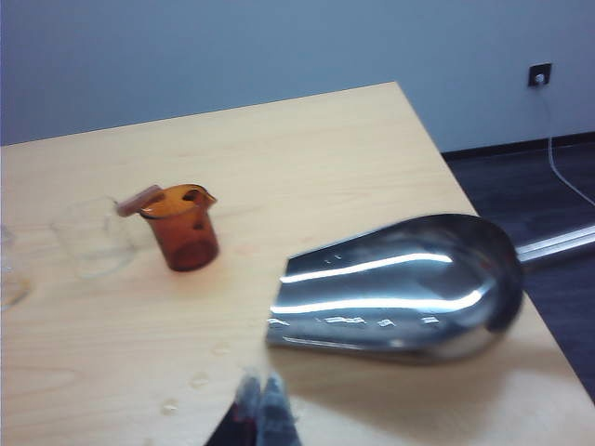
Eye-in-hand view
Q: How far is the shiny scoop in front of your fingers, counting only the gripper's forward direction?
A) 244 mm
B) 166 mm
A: B)
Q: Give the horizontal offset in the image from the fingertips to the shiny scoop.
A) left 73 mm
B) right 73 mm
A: B)
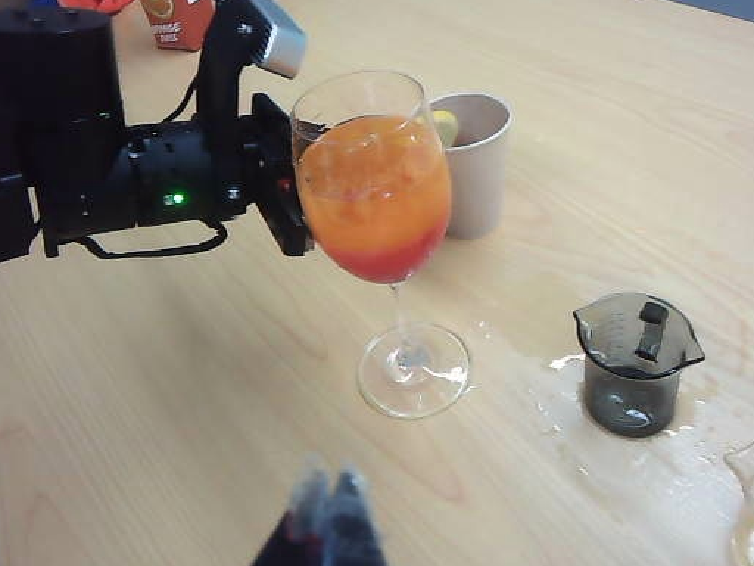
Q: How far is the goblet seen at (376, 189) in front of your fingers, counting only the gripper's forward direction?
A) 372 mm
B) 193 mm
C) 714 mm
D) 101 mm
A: B)
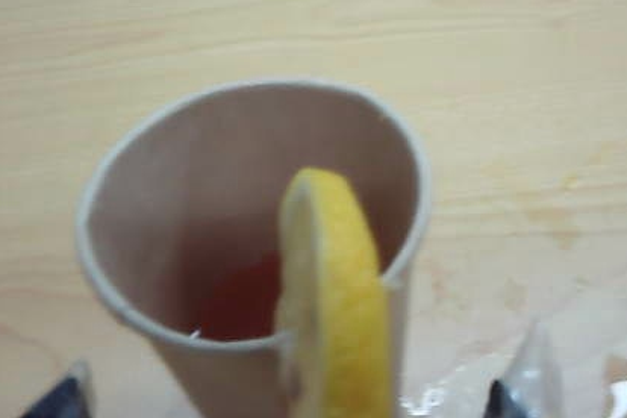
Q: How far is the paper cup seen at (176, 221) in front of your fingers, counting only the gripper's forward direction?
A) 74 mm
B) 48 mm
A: A)
